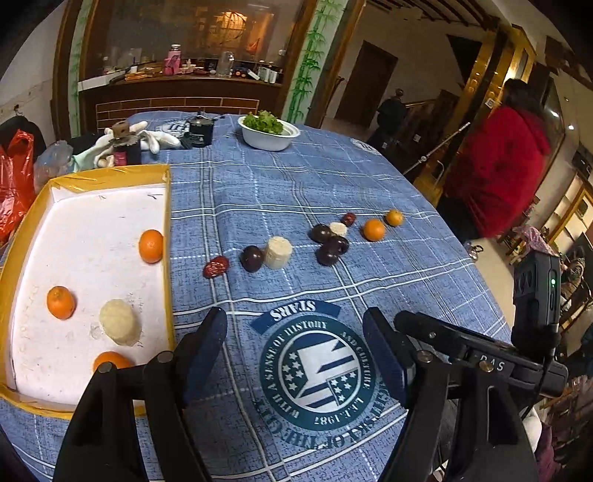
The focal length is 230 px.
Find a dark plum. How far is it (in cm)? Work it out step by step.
Position in the image: (252, 258)
Opposite edges: (246, 271), (257, 246)
Size in pixels = sqrt((257 - 246)^2 + (271 - 246)^2) = 27 px
Real size ≈ 2.9 cm
Distance = focal length * real size / size in pixels = 230 * 2.9 / 27 = 24.7 cm
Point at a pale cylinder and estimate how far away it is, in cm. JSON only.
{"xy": [278, 251], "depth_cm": 24.4}
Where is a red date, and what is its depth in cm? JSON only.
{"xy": [216, 267], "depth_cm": 22.7}
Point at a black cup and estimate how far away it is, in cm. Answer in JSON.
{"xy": [200, 129], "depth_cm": 40.2}
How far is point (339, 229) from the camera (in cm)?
32.8
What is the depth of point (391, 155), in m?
2.816
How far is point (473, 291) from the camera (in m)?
0.340
